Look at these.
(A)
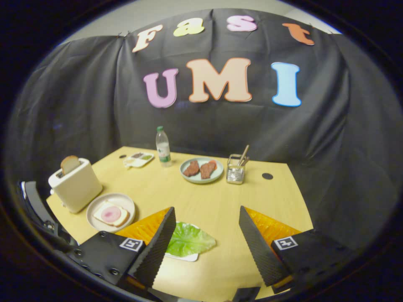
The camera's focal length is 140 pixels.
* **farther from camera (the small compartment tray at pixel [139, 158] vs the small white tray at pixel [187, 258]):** the small compartment tray
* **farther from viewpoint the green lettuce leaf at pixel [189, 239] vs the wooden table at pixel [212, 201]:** the wooden table
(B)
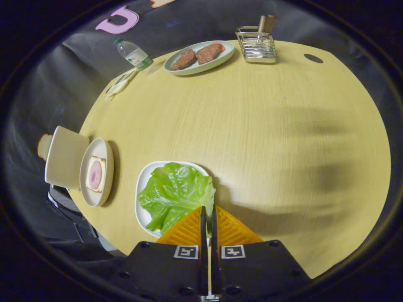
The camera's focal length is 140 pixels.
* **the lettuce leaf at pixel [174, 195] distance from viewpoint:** 0.177m
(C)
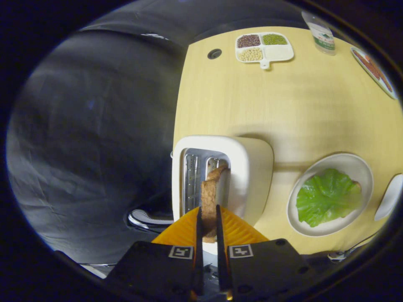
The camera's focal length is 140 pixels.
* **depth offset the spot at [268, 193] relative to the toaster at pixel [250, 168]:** 0.122m
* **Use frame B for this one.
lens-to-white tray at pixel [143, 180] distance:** 0.218m
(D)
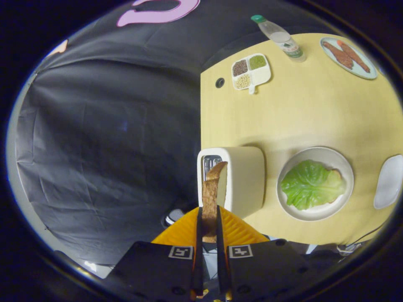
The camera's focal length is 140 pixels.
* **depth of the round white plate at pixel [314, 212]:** 0.229m
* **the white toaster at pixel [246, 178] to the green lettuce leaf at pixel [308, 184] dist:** 0.163m
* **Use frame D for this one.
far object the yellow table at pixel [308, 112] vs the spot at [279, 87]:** the spot at [279, 87]
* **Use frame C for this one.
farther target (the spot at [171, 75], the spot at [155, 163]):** the spot at [155, 163]
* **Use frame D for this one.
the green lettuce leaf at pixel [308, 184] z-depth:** 0.249m
